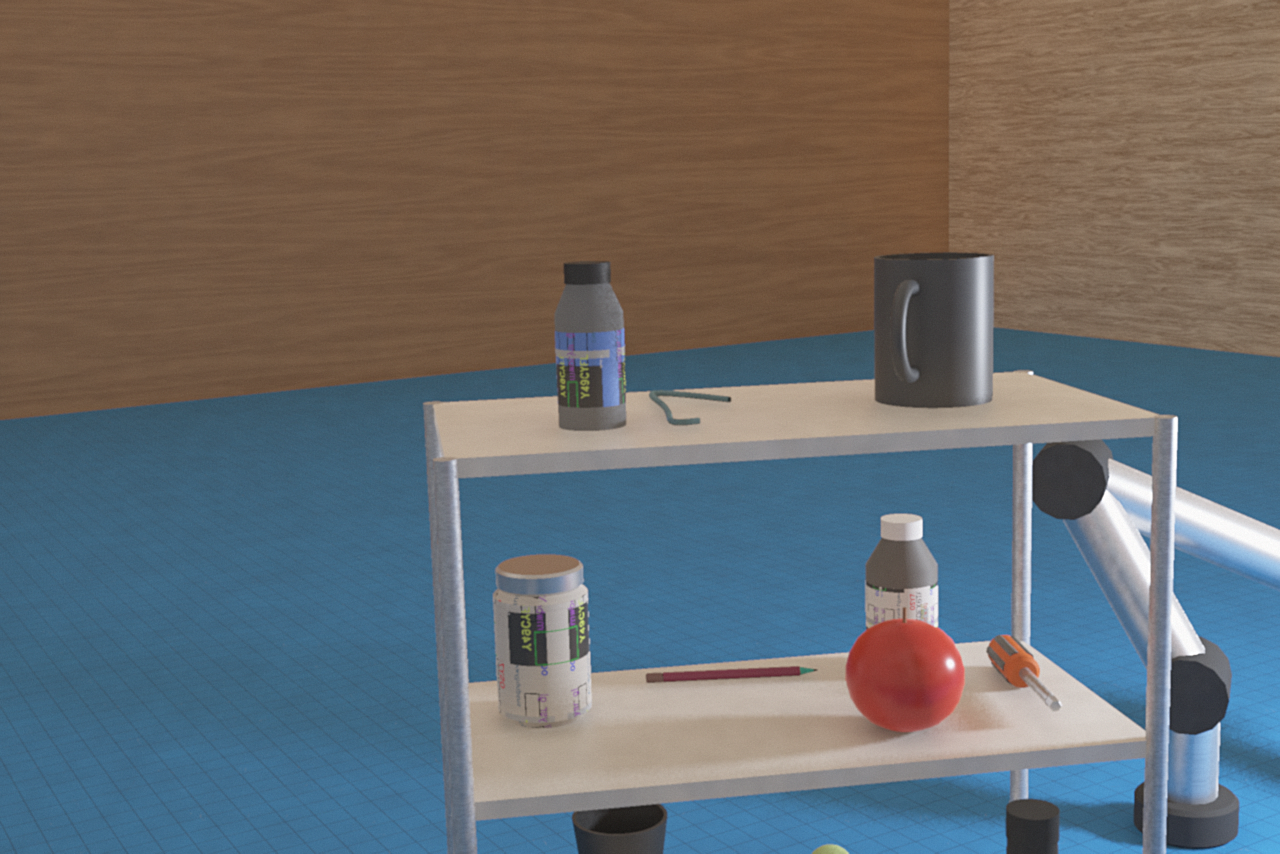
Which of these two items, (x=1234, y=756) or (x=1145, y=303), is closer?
(x=1234, y=756)

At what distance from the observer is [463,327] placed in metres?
4.646

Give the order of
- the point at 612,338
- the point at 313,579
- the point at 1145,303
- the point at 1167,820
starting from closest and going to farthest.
1. the point at 612,338
2. the point at 1167,820
3. the point at 313,579
4. the point at 1145,303

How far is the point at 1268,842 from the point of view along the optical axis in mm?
1373

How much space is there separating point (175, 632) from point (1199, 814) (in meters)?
1.335

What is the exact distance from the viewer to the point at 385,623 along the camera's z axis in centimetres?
211.5

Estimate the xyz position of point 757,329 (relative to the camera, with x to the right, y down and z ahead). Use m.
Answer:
(0.389, -0.323, 5.196)

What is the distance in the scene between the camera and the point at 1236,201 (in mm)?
4523

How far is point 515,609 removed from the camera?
1.056 m

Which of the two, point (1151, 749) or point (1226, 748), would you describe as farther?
point (1226, 748)

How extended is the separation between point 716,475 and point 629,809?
1.759m

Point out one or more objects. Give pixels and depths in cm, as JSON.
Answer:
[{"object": "pen", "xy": [727, 674], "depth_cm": 115.8}, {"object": "mug", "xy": [933, 329], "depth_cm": 103.3}]

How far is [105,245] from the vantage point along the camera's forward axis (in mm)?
4090

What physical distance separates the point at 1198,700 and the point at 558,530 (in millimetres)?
1418

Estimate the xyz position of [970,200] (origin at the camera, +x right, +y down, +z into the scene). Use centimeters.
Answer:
(114.9, -78.7, 545.9)

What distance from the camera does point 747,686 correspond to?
114.4 centimetres

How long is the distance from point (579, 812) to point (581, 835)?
3.6cm

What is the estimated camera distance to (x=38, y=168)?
13.063 feet
